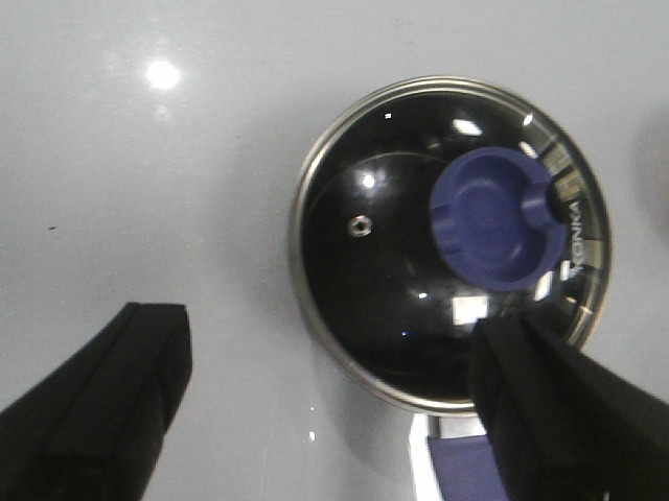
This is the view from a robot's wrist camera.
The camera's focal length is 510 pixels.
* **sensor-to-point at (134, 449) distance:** 7.8 cm
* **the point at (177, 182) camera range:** 33.9 cm
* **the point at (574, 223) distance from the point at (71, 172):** 30.1 cm
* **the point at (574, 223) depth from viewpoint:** 26.7 cm
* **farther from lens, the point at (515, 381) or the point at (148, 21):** the point at (148, 21)
